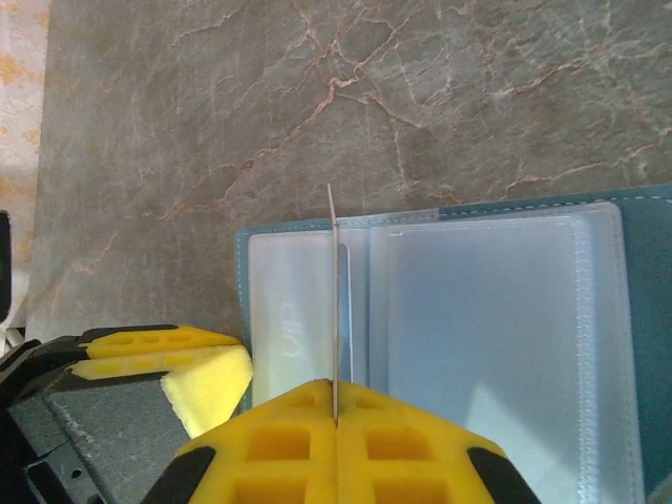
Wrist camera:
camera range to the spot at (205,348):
0.165 metres
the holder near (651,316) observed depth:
0.084 metres
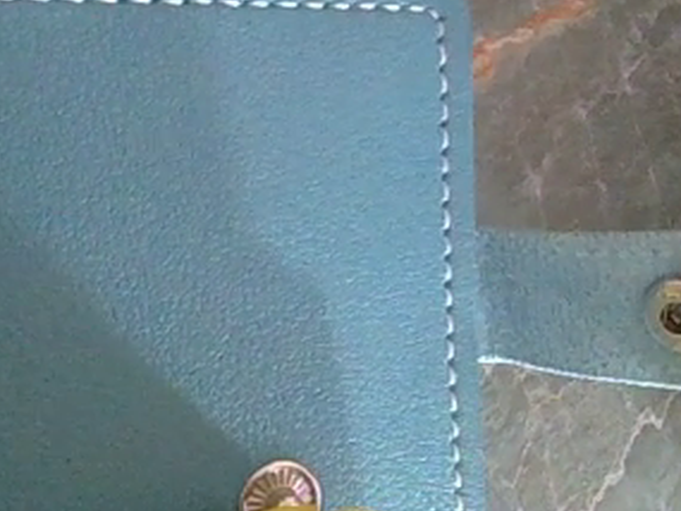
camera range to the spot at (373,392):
0.098 metres
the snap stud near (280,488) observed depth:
0.093 metres
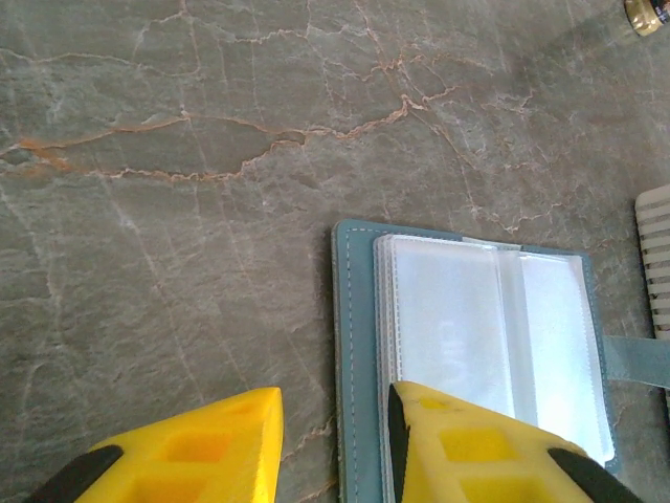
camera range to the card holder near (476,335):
0.142 metres
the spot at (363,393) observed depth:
0.118 metres
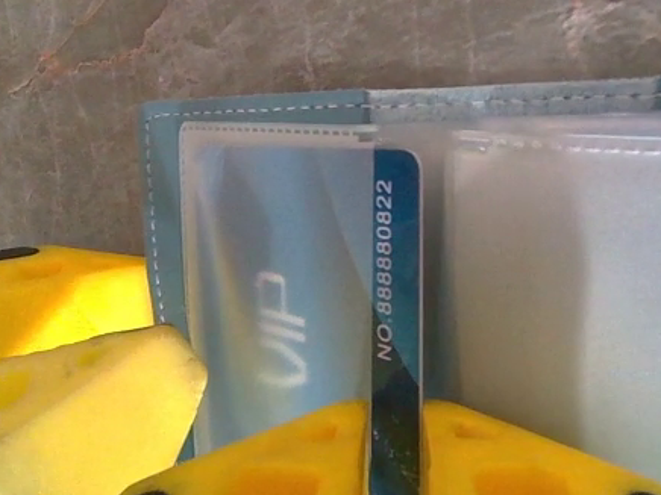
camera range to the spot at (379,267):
0.088 metres
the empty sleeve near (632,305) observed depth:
0.072 metres
